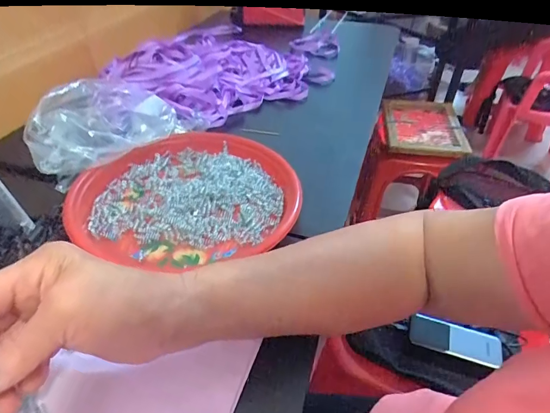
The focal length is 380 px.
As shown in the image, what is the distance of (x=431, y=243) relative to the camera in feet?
0.990

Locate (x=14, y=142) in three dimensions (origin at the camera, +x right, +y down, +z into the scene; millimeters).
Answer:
(-303, -74, 440)

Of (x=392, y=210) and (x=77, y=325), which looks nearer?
(x=77, y=325)

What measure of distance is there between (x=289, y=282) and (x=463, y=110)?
2292 millimetres

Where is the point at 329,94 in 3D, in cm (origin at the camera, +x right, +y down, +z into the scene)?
(10.8, -22.0, 74.5)

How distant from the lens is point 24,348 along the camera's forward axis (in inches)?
7.92

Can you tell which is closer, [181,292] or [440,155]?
[181,292]

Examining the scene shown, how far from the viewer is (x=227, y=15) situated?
0.942 m

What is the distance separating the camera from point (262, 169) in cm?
45.9

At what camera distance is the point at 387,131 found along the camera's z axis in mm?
1243

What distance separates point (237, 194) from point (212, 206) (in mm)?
33

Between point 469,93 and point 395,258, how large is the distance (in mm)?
2296

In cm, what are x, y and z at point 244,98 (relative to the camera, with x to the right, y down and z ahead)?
(-5.0, -17.5, 61.0)

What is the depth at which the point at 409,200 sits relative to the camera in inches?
63.32

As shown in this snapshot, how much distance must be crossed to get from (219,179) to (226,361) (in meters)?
0.214

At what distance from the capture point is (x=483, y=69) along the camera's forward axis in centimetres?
219.2

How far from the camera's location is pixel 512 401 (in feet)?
0.700

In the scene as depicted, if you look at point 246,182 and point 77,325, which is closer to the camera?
point 77,325

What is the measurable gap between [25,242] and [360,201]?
103.7cm

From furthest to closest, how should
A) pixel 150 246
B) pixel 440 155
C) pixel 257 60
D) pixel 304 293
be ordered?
1. pixel 440 155
2. pixel 257 60
3. pixel 150 246
4. pixel 304 293

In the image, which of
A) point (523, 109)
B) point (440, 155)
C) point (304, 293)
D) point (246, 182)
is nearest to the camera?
point (304, 293)

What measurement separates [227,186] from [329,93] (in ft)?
1.319

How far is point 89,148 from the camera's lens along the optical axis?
41.9 centimetres
